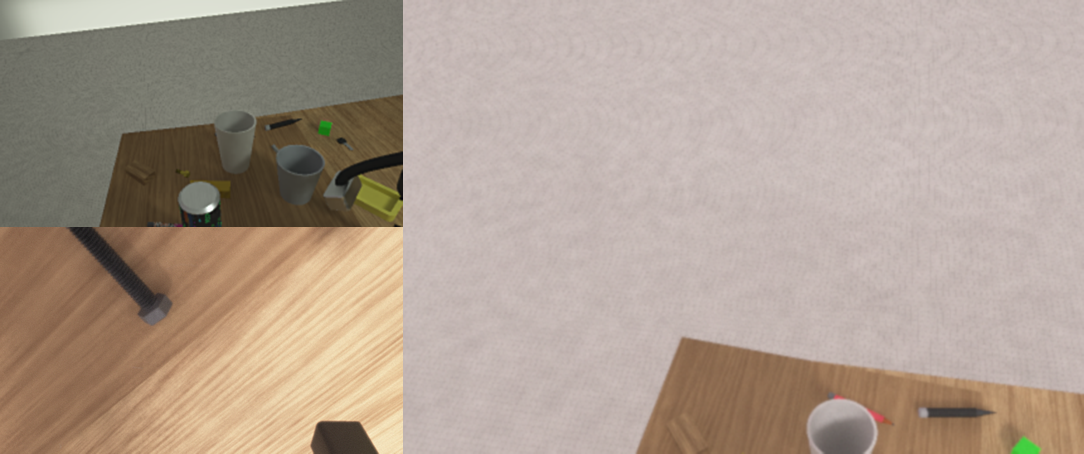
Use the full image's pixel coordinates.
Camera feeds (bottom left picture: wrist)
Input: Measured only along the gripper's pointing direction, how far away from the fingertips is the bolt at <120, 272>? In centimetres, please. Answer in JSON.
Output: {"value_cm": 3}
